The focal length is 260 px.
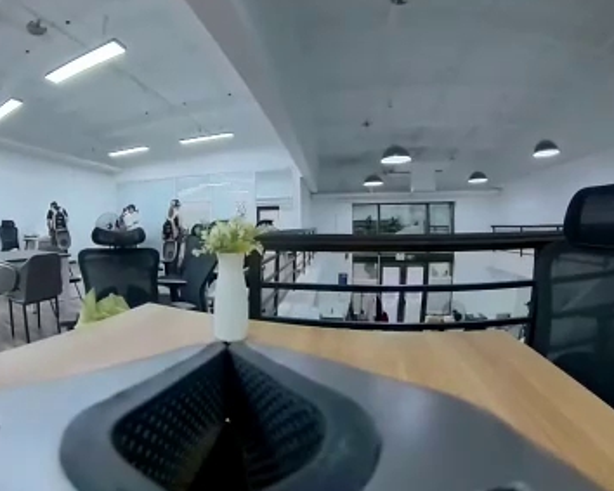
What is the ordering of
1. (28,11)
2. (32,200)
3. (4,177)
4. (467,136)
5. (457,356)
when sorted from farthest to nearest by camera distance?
(467,136), (32,200), (4,177), (28,11), (457,356)

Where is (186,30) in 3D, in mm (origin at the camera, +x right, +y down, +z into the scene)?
(-1330, -2646, 2329)

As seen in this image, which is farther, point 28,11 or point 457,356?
point 28,11

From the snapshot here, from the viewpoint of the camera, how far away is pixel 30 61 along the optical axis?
176.7 centimetres

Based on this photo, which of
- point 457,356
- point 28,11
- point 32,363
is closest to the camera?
point 32,363

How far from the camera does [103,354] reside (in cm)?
46.5

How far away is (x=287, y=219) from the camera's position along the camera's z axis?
5.387m

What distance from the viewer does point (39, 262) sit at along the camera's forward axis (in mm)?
1330

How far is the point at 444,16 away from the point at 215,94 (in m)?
3.633

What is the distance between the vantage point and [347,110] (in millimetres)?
4502

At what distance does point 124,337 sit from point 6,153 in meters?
5.716

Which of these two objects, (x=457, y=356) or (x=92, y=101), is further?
(x=92, y=101)

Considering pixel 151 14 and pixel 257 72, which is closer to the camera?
pixel 257 72

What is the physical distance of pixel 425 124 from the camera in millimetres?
5062

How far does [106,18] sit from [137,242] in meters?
2.820

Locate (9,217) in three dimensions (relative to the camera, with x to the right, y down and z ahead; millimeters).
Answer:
(-5393, -344, 2846)

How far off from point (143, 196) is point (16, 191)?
277.1 centimetres

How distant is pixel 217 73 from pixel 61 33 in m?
2.332

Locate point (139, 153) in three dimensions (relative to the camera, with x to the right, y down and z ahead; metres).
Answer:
(-3.930, -2.184, 5.126)

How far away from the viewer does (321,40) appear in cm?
278.0

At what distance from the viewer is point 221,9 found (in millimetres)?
954

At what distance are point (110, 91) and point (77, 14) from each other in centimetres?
176.0

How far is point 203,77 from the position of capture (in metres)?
3.371
